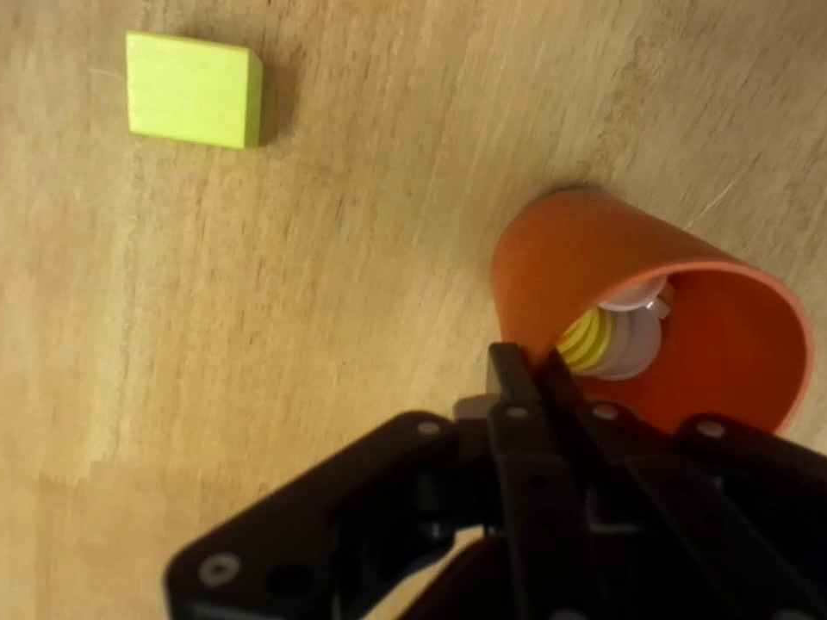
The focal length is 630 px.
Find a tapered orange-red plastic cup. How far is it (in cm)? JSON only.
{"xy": [581, 246], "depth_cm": 17.2}
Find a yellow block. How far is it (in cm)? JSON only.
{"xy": [195, 78], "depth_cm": 18.2}
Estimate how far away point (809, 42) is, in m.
0.209
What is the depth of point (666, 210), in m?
0.232
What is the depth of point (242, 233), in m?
0.231
